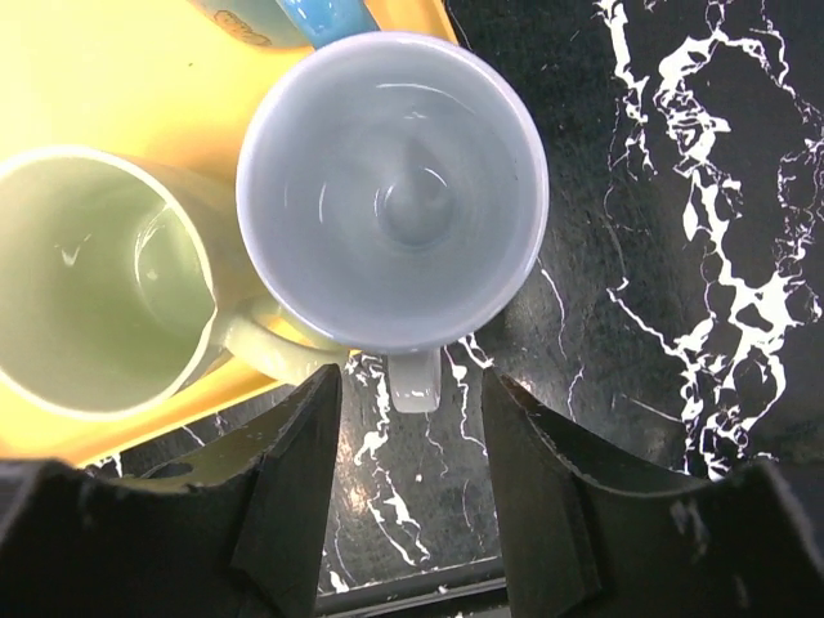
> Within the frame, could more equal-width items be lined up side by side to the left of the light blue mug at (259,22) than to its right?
no
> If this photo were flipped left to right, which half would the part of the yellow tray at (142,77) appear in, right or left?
right
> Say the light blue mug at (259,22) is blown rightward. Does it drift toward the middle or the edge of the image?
the middle
